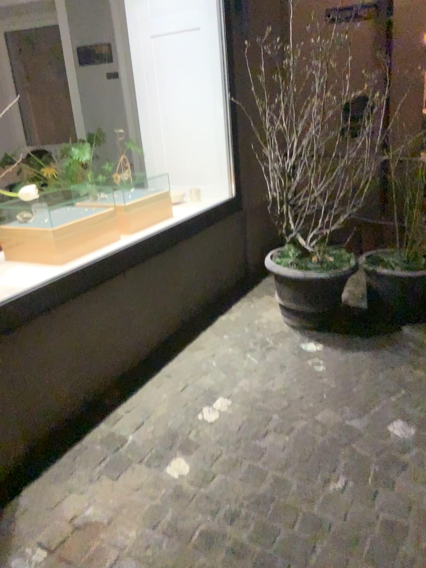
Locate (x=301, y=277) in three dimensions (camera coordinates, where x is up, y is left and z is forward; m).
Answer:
(0.00, -0.51, 2.67)

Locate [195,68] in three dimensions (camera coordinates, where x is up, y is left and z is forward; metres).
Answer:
(1.50, 0.12, 3.41)

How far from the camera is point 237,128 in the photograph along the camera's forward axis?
3688 mm

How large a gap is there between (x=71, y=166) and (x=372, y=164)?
204 cm

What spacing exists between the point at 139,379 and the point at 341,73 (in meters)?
1.85

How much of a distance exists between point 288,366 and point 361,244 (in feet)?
4.63

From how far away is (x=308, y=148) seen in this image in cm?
278

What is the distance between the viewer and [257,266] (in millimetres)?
3873

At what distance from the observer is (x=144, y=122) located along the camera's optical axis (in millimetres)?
3727

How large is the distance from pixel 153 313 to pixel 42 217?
0.84 m

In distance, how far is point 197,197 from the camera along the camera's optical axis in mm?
3619

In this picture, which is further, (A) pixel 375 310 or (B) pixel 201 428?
(A) pixel 375 310

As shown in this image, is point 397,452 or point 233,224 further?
point 233,224

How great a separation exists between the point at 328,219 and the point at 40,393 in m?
2.00

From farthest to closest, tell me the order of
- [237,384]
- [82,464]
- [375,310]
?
[375,310], [237,384], [82,464]

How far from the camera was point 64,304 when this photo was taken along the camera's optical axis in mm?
2090

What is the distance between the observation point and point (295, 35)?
2.54m

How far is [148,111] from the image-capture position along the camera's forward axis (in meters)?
3.69

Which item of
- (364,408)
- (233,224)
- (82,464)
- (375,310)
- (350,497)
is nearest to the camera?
(350,497)

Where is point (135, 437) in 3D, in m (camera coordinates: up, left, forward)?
(-0.68, 0.33, 2.02)

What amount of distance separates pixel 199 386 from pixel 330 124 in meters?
1.55

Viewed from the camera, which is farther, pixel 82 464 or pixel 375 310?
pixel 375 310

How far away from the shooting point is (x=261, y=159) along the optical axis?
3605mm
